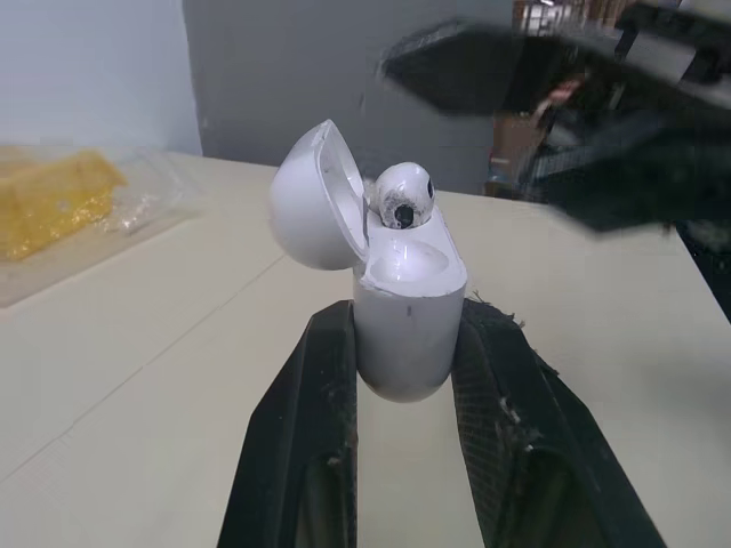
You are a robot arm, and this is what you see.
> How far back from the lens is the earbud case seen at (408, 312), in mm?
74 millimeters
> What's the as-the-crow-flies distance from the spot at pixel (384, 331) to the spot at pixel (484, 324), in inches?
0.7 inches
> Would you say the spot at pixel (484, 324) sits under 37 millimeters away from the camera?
No
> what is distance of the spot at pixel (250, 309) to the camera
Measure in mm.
355 millimeters
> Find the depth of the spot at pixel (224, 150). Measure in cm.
81.1 centimeters
